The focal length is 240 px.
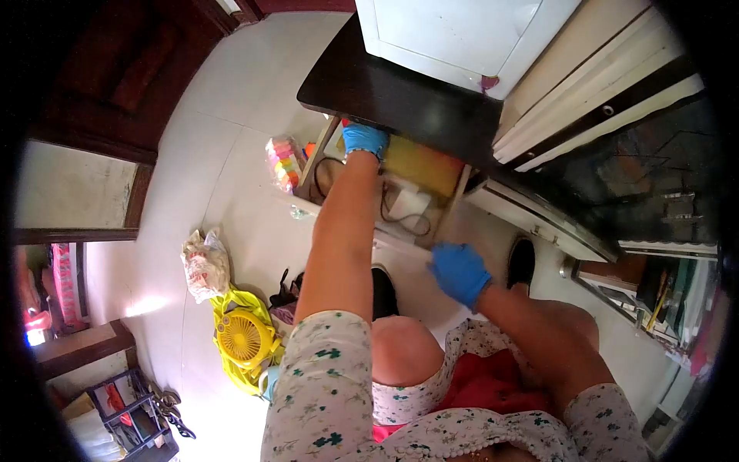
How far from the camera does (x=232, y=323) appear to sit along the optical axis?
0.637 meters

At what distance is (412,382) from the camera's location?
0.242 m

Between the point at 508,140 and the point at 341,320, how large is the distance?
330 millimetres

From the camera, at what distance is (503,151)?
0.329 m

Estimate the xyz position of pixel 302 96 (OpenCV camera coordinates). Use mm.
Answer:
(-142, -270, 381)

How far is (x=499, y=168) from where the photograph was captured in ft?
1.293

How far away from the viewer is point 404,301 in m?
0.684

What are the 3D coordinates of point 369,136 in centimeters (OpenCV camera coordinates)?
(-1.2, -17.7, 39.2)

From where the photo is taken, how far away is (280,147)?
660 mm

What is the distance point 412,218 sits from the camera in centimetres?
52.7

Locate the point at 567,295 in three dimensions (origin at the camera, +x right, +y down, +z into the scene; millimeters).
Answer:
(700, 214, 637)

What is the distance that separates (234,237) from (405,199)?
61.1 centimetres

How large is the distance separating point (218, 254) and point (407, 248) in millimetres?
629

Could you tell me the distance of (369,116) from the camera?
0.395 m

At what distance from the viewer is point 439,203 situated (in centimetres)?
52.6

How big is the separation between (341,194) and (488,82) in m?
0.301
